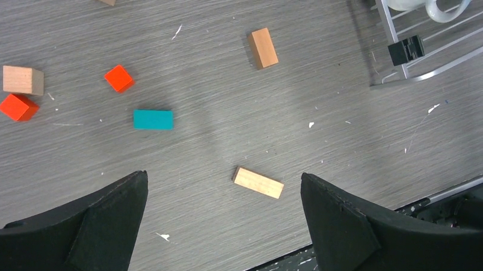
Check the distance from my fingertips to the dish rack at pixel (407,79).
Looks like 33.7 cm.
Check the distance from my fingertips to the mug.
Looks like 42.1 cm.
